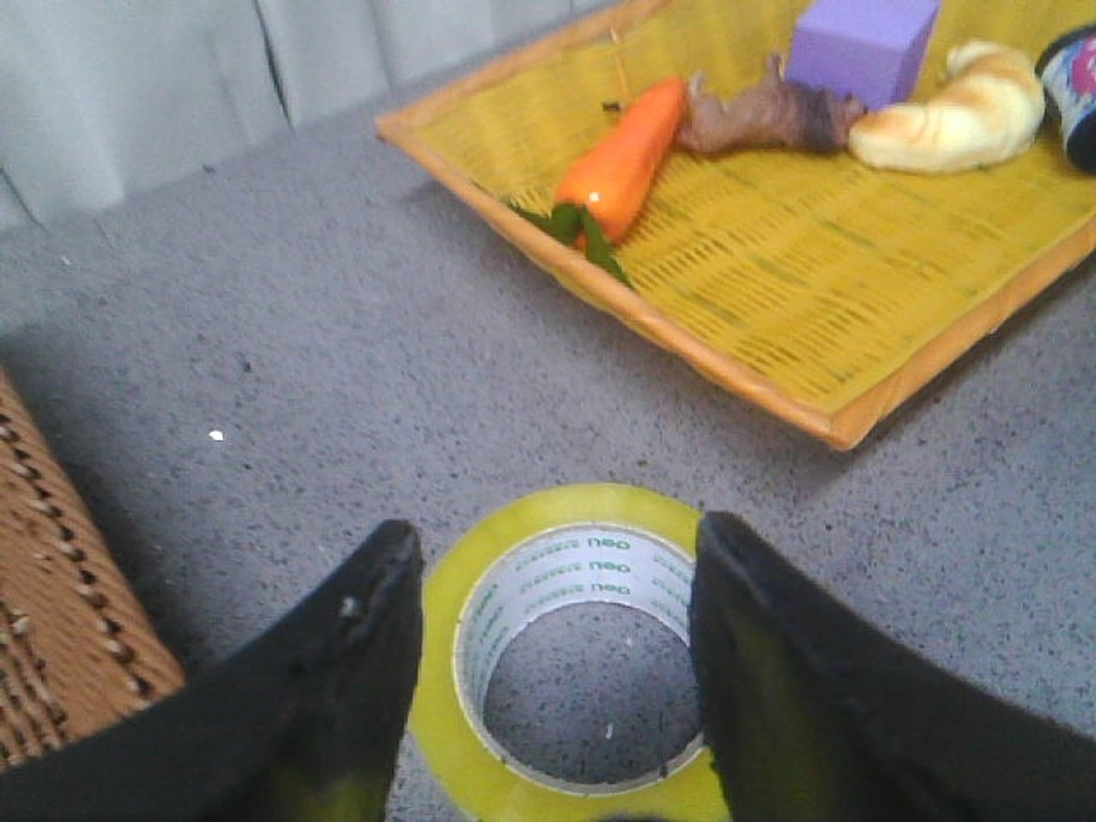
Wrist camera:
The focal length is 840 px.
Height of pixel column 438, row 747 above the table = 47 millimeters
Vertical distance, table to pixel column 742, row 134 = 23 millimeters
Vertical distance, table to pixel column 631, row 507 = 47 millimeters
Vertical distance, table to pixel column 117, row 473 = 0 millimeters
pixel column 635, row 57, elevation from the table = 46 millimeters
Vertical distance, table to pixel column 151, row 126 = 31 millimeters
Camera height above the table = 278 millimeters
